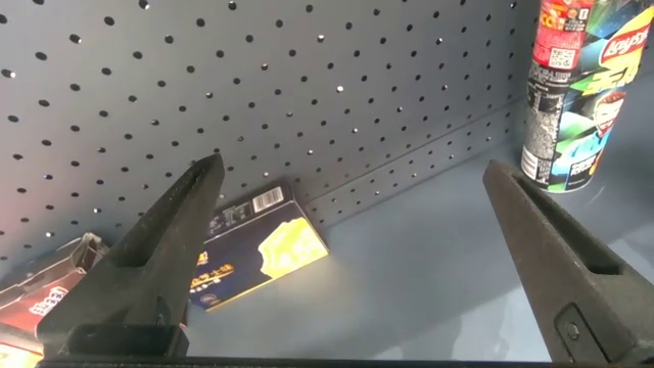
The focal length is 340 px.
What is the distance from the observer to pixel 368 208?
40.8 cm

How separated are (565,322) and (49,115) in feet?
1.122

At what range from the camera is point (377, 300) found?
1.146 ft

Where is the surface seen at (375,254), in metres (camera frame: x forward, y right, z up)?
(0.379, 0.057, -0.073)

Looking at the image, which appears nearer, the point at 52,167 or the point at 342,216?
the point at 52,167

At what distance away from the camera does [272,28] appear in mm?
264

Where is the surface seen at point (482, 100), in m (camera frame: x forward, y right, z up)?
(0.351, 0.167, 0.094)

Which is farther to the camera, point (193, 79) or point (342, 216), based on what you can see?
point (342, 216)

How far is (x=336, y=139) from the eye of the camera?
0.342 m

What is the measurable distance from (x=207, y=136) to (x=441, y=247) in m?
0.264

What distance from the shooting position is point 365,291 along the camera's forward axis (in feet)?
1.176

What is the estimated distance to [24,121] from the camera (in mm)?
259

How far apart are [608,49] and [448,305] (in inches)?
9.69

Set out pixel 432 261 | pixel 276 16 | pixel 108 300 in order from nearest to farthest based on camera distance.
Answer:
1. pixel 108 300
2. pixel 276 16
3. pixel 432 261

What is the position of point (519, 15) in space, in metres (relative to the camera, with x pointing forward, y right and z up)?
(0.307, 0.182, 0.162)

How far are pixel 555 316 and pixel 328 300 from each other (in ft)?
0.973

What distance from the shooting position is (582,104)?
0.905ft

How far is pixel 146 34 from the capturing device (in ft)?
0.802

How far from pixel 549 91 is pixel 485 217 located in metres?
0.144

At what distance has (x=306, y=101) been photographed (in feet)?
1.014

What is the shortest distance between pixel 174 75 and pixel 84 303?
0.782ft

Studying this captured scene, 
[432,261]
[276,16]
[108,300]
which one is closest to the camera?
[108,300]

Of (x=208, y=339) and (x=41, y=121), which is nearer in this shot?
(x=41, y=121)
